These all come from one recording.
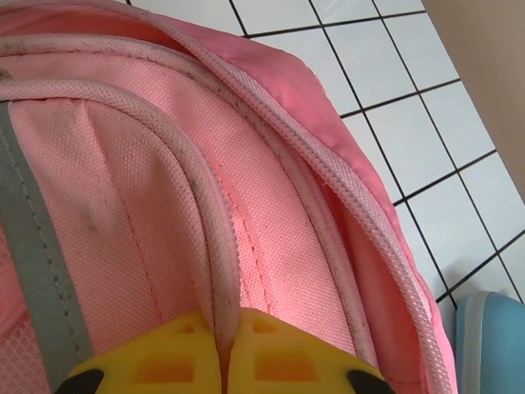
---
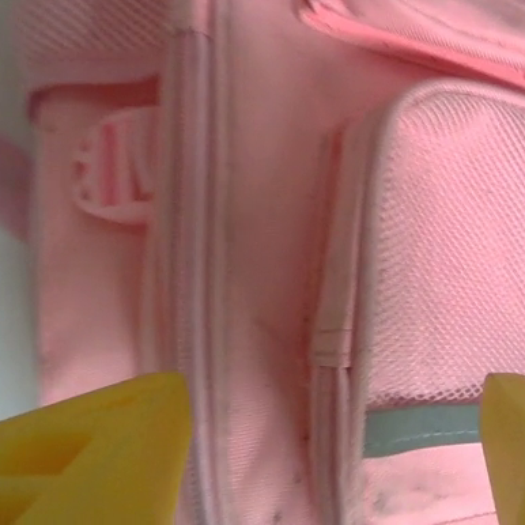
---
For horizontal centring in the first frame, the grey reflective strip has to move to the right.
